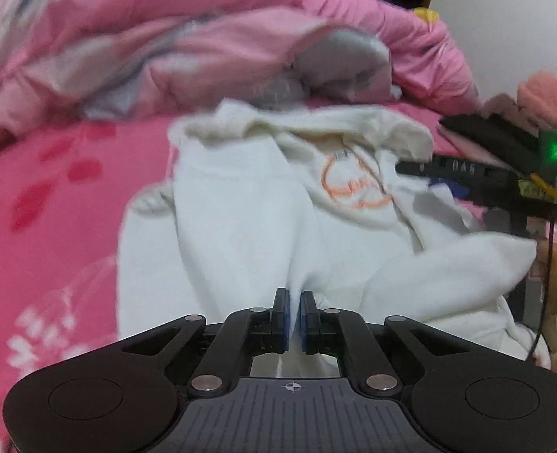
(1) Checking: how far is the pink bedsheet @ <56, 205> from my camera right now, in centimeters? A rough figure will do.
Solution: 23 centimeters or so.
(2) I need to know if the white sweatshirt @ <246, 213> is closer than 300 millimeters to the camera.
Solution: Yes.
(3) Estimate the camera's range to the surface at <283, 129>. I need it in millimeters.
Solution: Somewhere near 332 millimeters.
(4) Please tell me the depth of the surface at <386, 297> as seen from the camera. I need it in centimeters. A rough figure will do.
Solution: Approximately 17 centimeters.
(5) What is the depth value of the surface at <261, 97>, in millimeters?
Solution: I'd estimate 432 millimeters.
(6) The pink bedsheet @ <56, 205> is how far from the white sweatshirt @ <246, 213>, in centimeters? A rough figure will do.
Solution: 20 centimeters or so.
